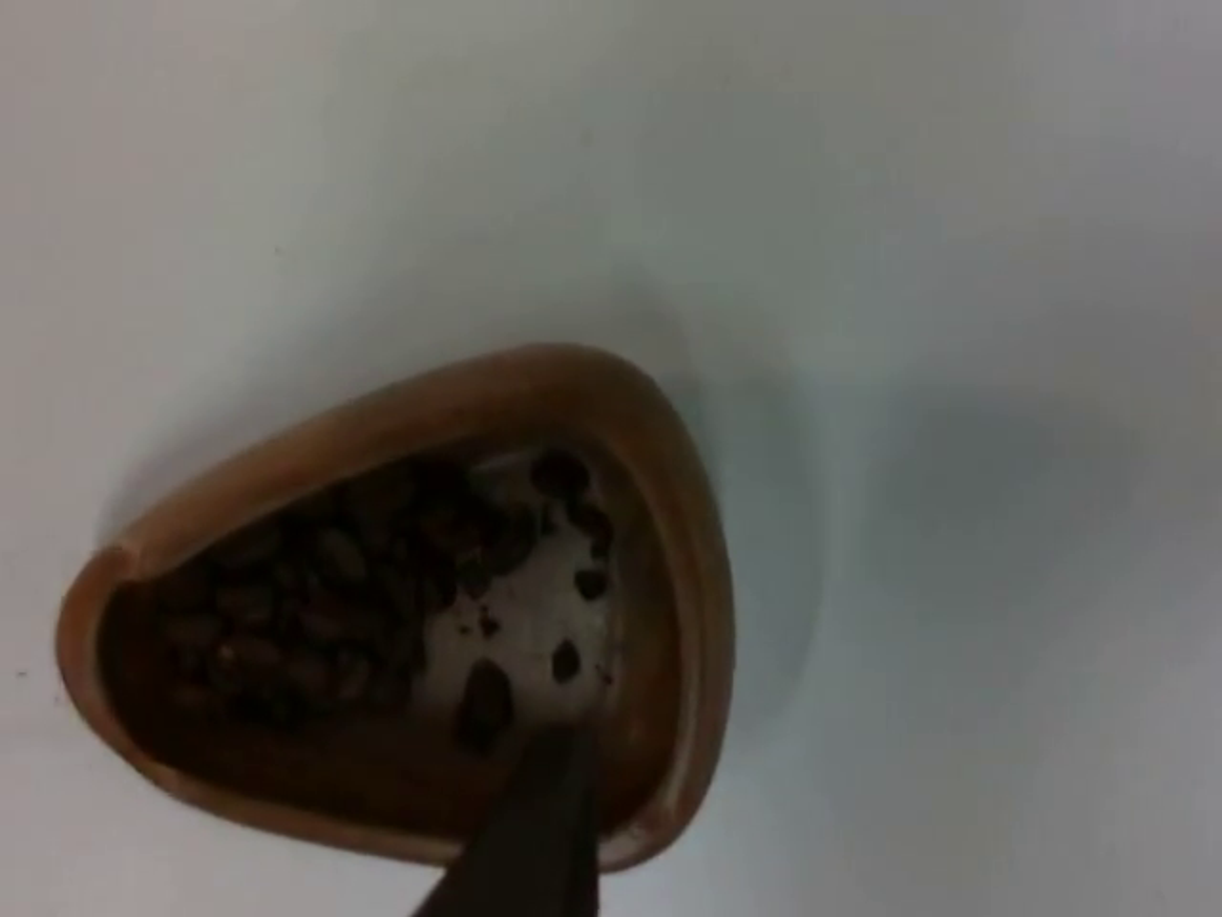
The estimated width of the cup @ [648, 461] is 0.096 m.
